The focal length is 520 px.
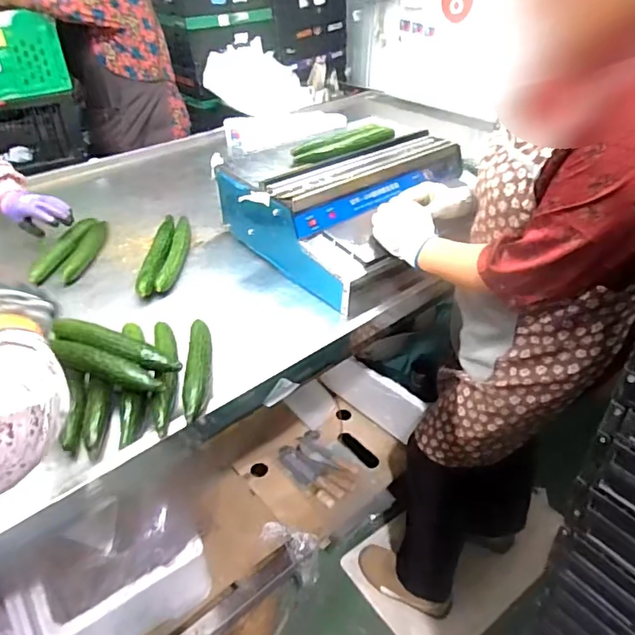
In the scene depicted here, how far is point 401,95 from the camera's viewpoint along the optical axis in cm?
213.0

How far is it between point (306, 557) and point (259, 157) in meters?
0.91

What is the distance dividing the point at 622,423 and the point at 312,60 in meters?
2.23

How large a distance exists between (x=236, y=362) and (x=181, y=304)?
199 millimetres

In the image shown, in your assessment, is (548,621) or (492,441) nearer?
(548,621)

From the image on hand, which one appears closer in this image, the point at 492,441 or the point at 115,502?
the point at 492,441

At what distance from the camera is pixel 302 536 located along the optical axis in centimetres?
122.8

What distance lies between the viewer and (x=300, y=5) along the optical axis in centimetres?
215.6

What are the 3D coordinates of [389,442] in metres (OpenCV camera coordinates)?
(0.200, 0.347, 1.450)

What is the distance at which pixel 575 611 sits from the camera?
63.7cm

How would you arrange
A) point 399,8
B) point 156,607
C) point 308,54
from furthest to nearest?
point 308,54 → point 399,8 → point 156,607

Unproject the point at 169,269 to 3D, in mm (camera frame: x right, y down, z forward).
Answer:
(-300, -98, 1056)

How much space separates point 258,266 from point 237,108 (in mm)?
1207

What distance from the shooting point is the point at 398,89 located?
2.12 m

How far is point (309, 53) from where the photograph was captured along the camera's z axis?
90.27 inches

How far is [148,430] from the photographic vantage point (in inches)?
29.37

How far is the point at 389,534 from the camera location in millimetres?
1446

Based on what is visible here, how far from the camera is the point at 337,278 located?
934mm

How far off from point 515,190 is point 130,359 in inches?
24.16

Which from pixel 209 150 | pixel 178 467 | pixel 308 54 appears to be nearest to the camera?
pixel 178 467

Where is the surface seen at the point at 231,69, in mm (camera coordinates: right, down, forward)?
(-337, -969, 2036)

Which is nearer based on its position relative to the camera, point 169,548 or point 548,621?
point 548,621

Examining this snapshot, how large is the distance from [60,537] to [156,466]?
0.782ft
